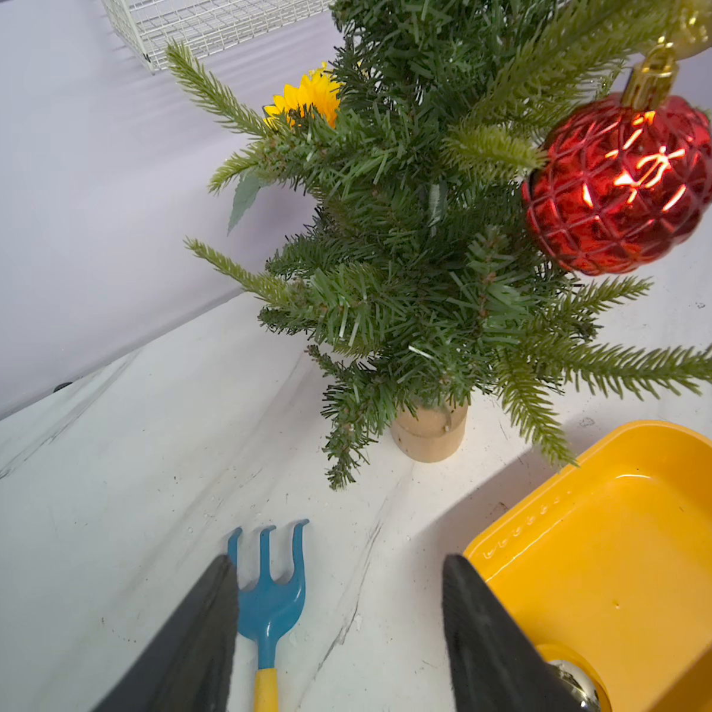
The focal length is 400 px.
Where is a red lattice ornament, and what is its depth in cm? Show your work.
Location: (621, 194)
Edge pixels: (588, 104), (657, 258)
Size in pixels = sqrt((657 - 588)^2 + (258 - 104)^2) = 169 px
True size ≈ 5.1 cm
Distance from the camera = focal length * true size / size in pixels = 400 * 5.1 / 169 = 12.1 cm
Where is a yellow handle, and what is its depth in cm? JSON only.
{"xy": [265, 678], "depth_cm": 30.0}
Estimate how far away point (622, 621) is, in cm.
30.3
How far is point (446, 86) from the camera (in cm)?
18.5
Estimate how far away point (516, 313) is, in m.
0.176
